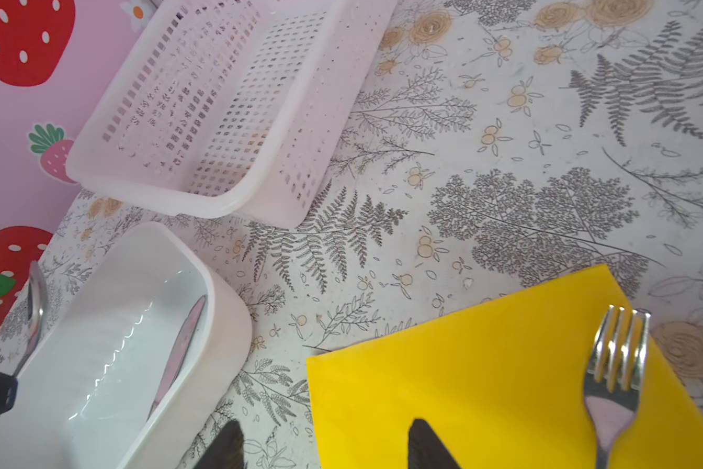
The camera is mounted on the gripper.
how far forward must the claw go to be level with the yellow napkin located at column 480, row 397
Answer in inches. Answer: Approx. 3.2in
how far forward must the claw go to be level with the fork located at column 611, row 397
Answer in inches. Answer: Approx. 2.5in
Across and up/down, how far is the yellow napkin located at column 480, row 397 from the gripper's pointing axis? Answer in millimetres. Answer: 92mm right and 81mm down
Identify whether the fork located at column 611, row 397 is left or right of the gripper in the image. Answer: Right
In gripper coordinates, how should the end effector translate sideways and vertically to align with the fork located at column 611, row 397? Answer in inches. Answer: 5.8in right and 2.3in down
